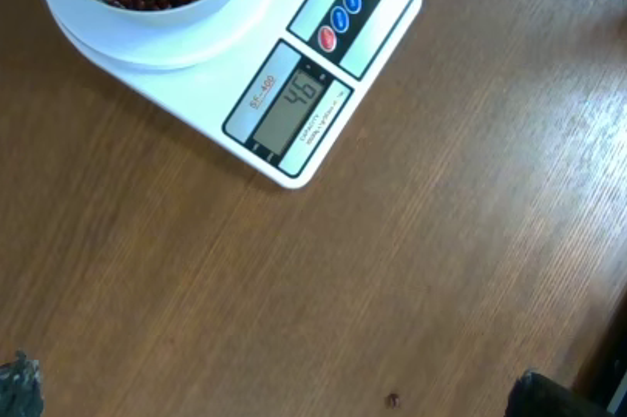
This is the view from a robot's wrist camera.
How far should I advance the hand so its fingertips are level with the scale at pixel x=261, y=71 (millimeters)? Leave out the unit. 242
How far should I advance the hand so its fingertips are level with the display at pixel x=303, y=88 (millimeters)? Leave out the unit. 241
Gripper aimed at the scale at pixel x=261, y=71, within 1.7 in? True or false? true
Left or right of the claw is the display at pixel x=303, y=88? right
